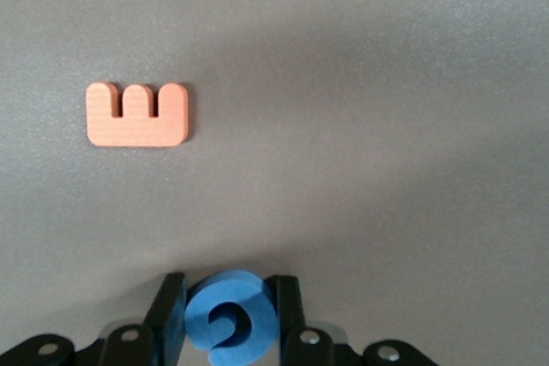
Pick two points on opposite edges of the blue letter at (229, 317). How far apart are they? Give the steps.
True size ≈ 3.2 cm
Opposite edges: (215, 274), (245, 365)
Apparent size = √((245 − 215)² + (365 − 274)²) = 96 px
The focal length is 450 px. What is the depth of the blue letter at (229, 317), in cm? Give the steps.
Distance = focal length × true size ÷ apparent size = 450 × 3.2 ÷ 96 = 15.0 cm
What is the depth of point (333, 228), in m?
0.156
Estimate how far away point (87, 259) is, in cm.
15.8
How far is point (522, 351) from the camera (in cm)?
16.1
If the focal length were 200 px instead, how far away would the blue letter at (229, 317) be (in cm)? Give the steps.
Distance = focal length × true size ÷ apparent size = 200 × 3.2 ÷ 96 = 6.7 cm
